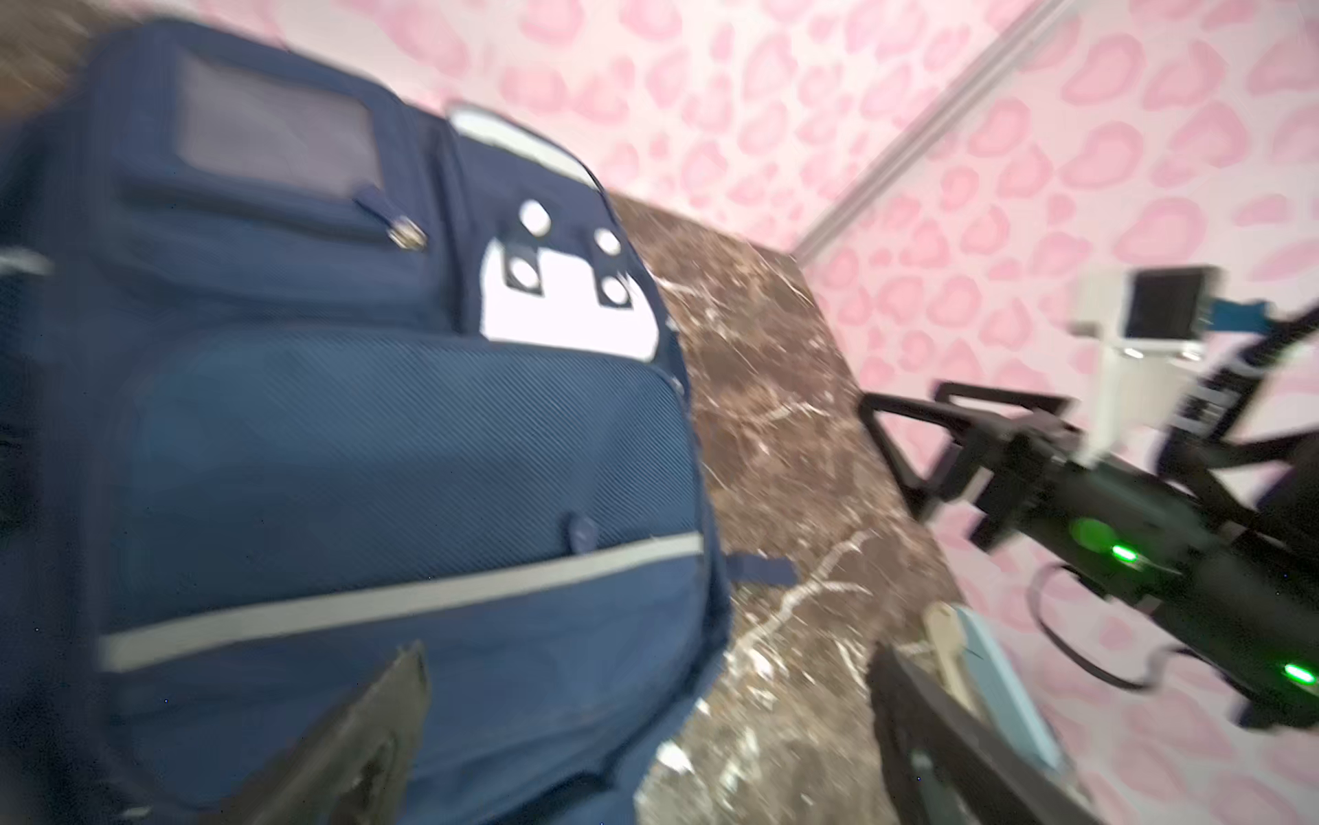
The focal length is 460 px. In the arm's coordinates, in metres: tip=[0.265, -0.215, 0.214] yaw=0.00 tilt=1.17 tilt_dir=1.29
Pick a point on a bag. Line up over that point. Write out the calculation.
Bag: at (356, 465)
Spot straight below the gripper: (467, 721)
Gap right in the image ≈ -0.062 m
Gap up in the image ≈ 0.075 m
Image right, in the arm's axes = (cos(yaw), sin(yaw)) = (cos(0.00), sin(0.00)) = (1.000, 0.000)
Image up, in the arm's axes = (-sin(yaw), cos(yaw)) = (0.000, 1.000)
Move = gap right × image right + gap up × image up = -0.062 × (1.000, 0.000) + 0.075 × (0.000, 1.000) = (-0.062, 0.075) m
Target = tip + move = (0.265, -0.215) + (-0.062, 0.075) = (0.203, -0.140) m
Distance to move = √((-0.062)² + 0.075²) = 0.097 m
Lined up already (within 0.02 m)? 0.097 ≥ 0.02, so no
